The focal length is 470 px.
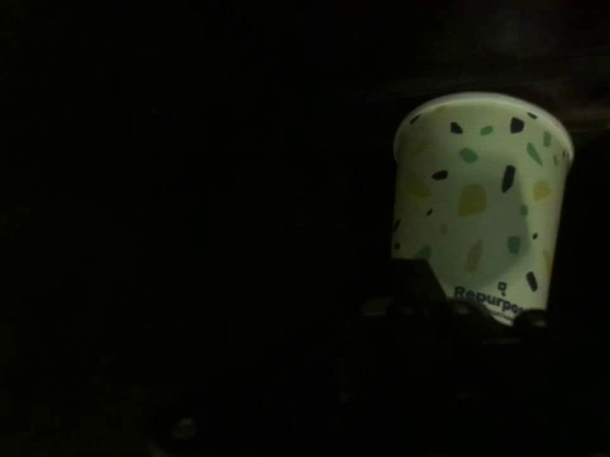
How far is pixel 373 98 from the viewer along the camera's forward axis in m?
0.238

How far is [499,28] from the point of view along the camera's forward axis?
0.621ft

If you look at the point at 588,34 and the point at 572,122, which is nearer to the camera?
the point at 588,34

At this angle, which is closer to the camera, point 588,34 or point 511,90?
point 588,34

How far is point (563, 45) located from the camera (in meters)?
0.187

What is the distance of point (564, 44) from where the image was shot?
0.187m

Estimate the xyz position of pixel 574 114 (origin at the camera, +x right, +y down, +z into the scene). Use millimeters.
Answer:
(124, -52, 209)

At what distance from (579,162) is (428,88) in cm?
8.0

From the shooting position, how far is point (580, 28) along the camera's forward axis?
17.9 cm

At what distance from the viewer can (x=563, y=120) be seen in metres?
0.213

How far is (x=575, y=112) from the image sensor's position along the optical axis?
0.680 ft

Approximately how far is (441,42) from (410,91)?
3.1cm

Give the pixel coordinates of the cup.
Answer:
[477,203]

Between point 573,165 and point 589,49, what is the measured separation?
5.6 cm

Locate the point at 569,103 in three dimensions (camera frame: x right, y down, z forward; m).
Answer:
(0.119, -0.056, 0.205)

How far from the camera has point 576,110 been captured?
0.677 feet

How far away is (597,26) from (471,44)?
0.156ft

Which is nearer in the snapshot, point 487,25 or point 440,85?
point 487,25
